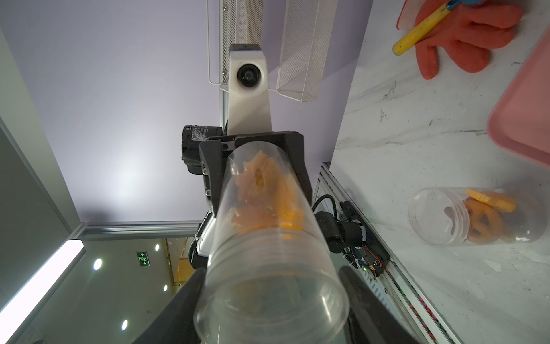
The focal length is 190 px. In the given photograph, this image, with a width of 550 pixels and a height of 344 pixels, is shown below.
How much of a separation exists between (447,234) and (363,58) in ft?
1.649

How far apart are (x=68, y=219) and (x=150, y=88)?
2.947 feet

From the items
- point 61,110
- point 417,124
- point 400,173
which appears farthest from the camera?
point 61,110

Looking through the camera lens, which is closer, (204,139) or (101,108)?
(204,139)

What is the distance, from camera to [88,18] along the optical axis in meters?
0.482

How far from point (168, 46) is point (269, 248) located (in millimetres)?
638

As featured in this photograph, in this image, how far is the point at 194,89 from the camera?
0.590 metres

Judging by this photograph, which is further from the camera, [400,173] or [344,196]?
[344,196]

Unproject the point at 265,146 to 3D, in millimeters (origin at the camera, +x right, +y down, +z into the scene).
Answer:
(-6, -18, 170)

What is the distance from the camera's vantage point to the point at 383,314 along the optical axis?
6.4 cm

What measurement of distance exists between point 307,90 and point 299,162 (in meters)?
0.370

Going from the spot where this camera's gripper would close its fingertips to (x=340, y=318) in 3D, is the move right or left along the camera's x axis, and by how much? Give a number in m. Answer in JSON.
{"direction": "right", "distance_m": 0.025}

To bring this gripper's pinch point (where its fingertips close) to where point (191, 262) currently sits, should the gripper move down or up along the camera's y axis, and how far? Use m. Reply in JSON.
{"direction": "down", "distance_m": 0.146}

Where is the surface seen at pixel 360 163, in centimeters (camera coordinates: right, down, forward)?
(25.5, -1.2, 55.2)

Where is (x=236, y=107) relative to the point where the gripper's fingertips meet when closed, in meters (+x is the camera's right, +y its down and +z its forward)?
(-0.035, -0.106, 0.094)

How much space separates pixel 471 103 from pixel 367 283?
0.432m

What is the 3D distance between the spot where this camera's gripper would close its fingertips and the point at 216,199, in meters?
0.072

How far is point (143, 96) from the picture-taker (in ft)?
1.899

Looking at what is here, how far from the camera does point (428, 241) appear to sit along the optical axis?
0.764 feet

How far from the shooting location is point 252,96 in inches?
7.15

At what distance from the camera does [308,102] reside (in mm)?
668

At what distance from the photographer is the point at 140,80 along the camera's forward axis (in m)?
0.560

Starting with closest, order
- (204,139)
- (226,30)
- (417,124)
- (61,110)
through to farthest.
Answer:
(204,139), (417,124), (226,30), (61,110)

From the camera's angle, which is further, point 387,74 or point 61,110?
point 61,110

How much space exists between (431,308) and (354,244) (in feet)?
0.592

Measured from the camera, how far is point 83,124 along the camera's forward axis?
0.591 m

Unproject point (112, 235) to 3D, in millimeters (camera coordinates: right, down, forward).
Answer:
(-633, 249, 765)
